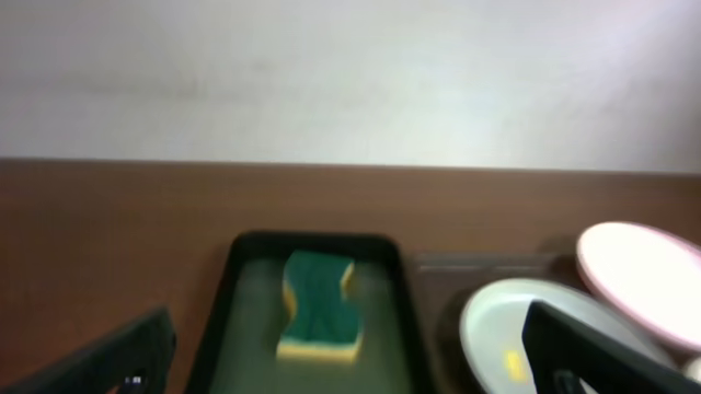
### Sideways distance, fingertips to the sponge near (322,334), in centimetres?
left 2.4

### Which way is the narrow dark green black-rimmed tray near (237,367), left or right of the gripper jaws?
left

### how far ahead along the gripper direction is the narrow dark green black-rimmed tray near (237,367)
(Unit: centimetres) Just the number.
13.6

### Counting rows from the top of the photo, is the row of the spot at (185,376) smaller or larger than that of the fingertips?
larger

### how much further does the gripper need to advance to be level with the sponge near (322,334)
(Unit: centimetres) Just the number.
15.3

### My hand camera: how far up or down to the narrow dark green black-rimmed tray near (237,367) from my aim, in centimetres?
down 19.0

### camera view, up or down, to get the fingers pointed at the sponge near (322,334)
down

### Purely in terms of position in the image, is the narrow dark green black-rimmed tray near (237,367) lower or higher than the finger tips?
lower

